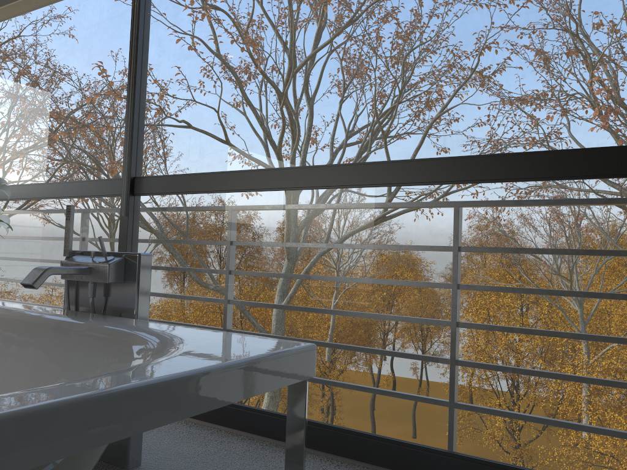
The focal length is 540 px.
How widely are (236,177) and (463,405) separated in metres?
3.25

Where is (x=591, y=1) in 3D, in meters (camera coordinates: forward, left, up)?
(3.40, -1.74, 1.43)

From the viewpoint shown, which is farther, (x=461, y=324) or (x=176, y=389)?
(x=461, y=324)

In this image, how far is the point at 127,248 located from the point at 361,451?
1460mm

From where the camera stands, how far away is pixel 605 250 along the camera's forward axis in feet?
15.6

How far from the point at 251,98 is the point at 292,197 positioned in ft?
35.3

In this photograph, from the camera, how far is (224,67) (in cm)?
1666

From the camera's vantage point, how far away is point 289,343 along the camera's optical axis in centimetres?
137

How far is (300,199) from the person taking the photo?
3622 millimetres

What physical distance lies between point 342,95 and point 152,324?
1522 centimetres

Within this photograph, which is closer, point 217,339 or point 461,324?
point 217,339

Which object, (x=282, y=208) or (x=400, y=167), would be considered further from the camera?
(x=282, y=208)

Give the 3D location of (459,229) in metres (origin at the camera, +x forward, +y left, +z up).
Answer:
(5.09, -1.37, 0.00)

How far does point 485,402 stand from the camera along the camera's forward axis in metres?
48.7

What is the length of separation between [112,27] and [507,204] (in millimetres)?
3806

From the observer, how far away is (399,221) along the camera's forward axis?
3.47m

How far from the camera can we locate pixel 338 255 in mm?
42377

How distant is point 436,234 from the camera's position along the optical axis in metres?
3.34

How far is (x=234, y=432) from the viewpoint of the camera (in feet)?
7.22

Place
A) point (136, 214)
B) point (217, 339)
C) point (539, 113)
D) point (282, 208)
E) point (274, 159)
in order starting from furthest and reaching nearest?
point (136, 214) > point (282, 208) > point (274, 159) > point (539, 113) > point (217, 339)

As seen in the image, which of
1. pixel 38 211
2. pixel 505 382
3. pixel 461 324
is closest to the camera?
pixel 505 382

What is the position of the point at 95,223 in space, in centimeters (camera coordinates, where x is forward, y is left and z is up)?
(443, 177, 5)

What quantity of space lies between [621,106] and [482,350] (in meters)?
40.2
